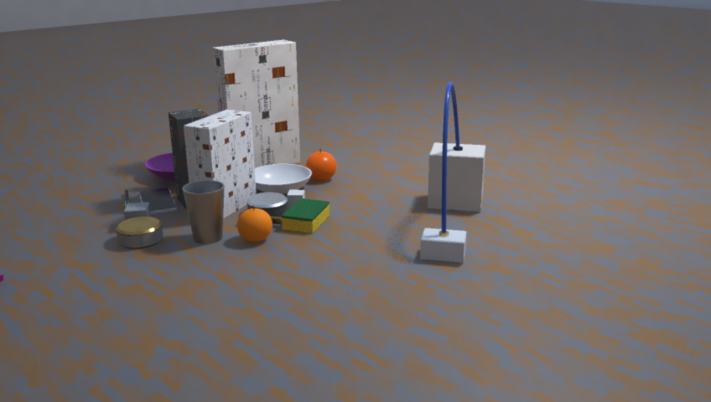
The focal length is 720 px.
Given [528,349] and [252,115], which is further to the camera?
[252,115]

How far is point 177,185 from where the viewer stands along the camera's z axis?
1589mm

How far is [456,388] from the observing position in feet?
3.112

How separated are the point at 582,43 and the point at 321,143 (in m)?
2.169

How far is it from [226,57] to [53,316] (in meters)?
0.753

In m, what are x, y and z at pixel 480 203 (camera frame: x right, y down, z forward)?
(0.262, 0.006, 1.518)

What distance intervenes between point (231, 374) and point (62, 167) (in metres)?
1.078

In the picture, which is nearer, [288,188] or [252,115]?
[288,188]

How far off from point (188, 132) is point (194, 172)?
8.4 centimetres

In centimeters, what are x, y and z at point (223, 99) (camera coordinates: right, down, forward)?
(-31.1, -24.0, 170.0)

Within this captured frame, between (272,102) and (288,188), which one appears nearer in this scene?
(288,188)

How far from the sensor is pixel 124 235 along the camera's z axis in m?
1.358

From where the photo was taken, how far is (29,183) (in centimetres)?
172.2

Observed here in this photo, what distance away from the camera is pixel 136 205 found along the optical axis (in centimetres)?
145.9

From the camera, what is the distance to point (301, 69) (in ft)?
10.023

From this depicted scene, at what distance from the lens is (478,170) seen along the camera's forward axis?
1.493m

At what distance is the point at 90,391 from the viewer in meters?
0.949
